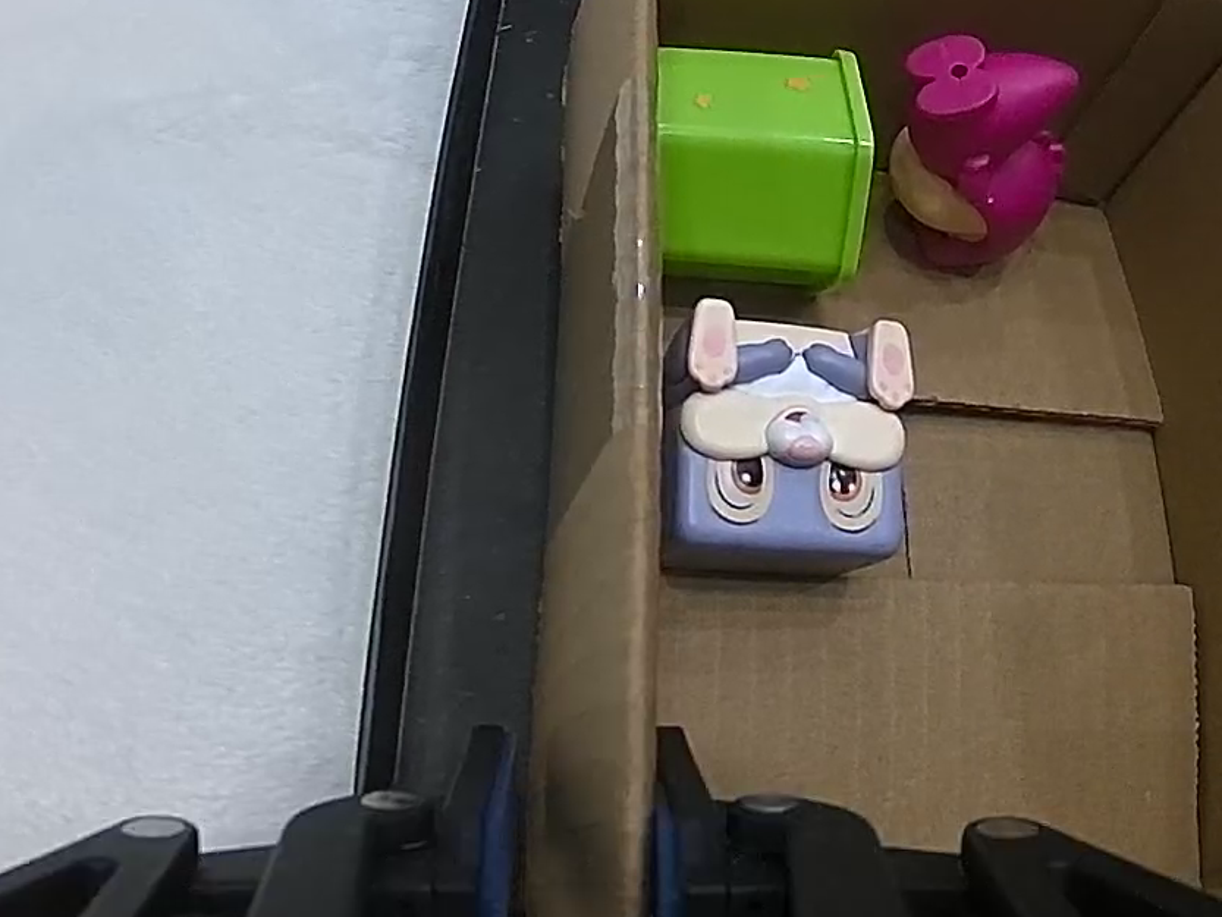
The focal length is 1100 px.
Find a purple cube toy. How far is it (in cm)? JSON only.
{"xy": [784, 432], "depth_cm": 18.8}
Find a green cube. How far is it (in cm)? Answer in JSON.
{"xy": [767, 153], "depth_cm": 20.0}
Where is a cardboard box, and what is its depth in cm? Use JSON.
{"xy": [1175, 616], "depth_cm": 21.6}
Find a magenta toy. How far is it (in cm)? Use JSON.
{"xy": [971, 173], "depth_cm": 21.3}
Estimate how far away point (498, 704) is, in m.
0.210
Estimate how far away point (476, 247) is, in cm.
24.7
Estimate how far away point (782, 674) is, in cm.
20.5
